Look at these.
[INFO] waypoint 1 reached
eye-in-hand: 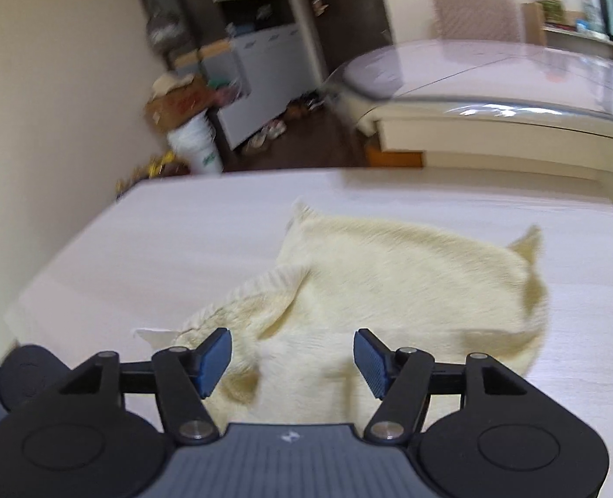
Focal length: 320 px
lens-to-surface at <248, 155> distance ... 2280 mm
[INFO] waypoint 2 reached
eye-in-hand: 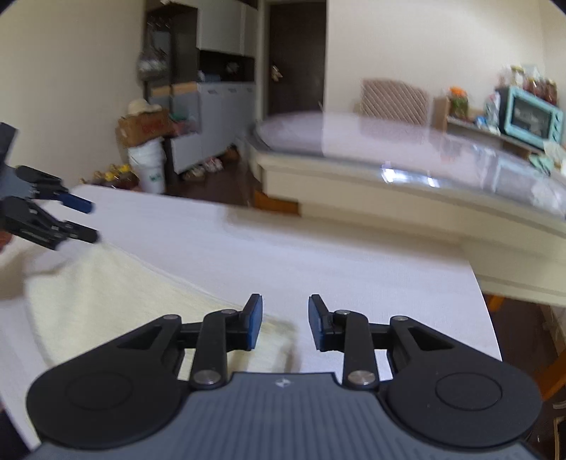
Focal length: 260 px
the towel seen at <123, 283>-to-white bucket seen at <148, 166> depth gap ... 1569 mm
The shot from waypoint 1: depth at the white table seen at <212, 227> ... 375 mm
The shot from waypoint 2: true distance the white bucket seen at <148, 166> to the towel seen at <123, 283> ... 1901 mm
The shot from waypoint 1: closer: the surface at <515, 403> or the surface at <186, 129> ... The surface at <515, 403>
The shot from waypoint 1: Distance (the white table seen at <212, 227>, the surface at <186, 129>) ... 1761 mm
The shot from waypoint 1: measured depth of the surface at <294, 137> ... 2380 mm
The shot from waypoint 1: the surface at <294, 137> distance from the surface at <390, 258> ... 2291 mm
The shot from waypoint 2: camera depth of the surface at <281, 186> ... 347 mm
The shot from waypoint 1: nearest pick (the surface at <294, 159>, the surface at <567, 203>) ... The surface at <567, 203>
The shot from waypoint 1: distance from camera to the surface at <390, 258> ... 262 mm
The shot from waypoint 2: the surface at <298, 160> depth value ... 316 mm
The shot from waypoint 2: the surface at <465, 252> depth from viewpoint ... 305 mm
